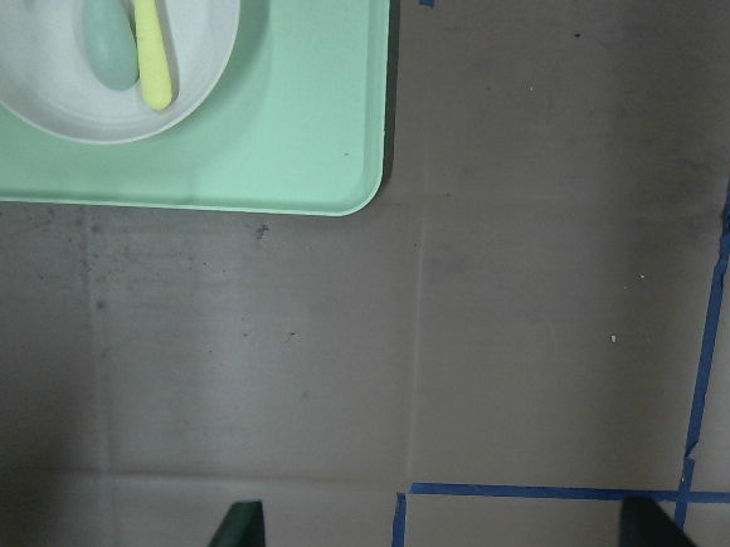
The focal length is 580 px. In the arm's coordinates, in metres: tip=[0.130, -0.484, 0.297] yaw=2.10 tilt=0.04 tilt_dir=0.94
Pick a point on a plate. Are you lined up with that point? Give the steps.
Plate: pixel (64, 101)
Where the gripper would land: (407, 323)
Gap right in the image ≈ -0.244 m
Gap up in the image ≈ 0.171 m
Image right, in the arm's axes = (cos(yaw), sin(yaw)) = (cos(2.10), sin(2.10)) = (-0.505, 0.863)
Image up, in the arm's axes = (-sin(yaw), cos(yaw)) = (-0.863, -0.505)
Move = gap right · image right + gap up · image up = -0.244 · (-0.505, 0.863) + 0.171 · (-0.863, -0.505) = (-0.024, -0.297) m
Goal = tip + move = (0.130, -0.484) + (-0.024, -0.297) = (0.106, -0.781) m
Length of the move = √((-0.024)² + (-0.297)²) = 0.298 m
Lined up (within 0.02 m)? 0.298 ≥ 0.02, so no
